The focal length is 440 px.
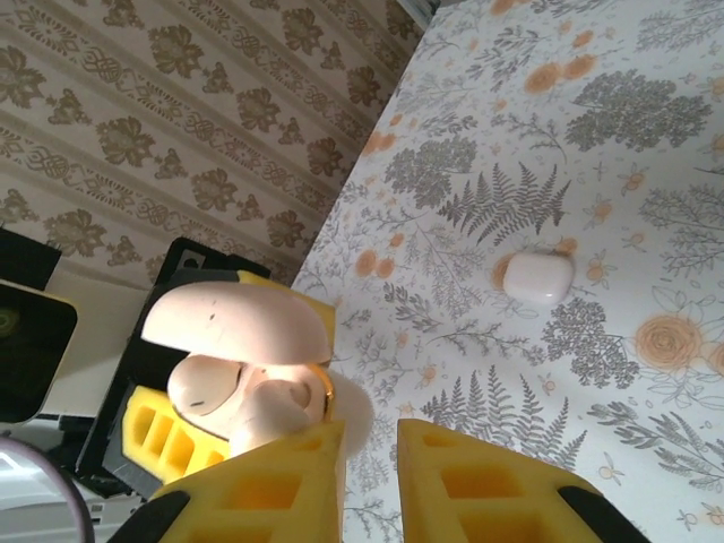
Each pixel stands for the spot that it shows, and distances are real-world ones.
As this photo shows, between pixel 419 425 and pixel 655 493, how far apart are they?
0.979ft

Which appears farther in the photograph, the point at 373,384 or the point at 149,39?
the point at 149,39

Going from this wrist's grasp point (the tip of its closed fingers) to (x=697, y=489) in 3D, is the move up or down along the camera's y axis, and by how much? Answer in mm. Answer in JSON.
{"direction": "down", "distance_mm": 102}

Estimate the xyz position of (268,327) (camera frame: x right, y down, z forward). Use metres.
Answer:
(-0.022, 0.013, 0.098)

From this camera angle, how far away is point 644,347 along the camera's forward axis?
1.074 feet

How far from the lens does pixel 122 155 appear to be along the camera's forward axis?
23.50 inches

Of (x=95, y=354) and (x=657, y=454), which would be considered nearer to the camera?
(x=95, y=354)

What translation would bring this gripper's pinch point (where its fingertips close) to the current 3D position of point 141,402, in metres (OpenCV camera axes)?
(-0.070, 0.005, 0.042)

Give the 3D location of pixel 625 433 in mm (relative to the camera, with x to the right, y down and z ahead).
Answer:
(187, 117, 315)

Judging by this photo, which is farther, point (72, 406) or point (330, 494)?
point (72, 406)

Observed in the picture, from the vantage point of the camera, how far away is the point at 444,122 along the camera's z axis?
59.7 centimetres

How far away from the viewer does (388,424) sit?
0.47 metres

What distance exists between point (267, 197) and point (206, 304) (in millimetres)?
648

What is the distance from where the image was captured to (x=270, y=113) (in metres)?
0.69

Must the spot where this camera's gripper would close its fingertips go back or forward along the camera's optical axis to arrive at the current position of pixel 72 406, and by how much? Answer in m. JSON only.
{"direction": "forward", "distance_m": 0.074}

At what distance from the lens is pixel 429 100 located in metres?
0.64

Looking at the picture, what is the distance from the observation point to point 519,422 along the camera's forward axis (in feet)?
1.22

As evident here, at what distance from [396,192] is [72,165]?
427 millimetres

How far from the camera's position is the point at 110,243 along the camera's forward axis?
618 mm

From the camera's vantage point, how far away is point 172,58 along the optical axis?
0.60 meters

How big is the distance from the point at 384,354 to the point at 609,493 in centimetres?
25.9

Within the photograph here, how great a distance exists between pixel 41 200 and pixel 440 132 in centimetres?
52.7

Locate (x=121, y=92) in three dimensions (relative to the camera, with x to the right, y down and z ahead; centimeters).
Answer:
(-32.1, -23.6, 57.6)

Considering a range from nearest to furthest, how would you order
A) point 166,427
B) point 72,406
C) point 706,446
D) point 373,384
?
1. point 166,427
2. point 72,406
3. point 706,446
4. point 373,384

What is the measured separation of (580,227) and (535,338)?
0.358ft

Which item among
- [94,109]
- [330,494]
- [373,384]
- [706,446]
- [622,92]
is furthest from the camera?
[94,109]

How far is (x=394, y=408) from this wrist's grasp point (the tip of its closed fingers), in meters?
0.40
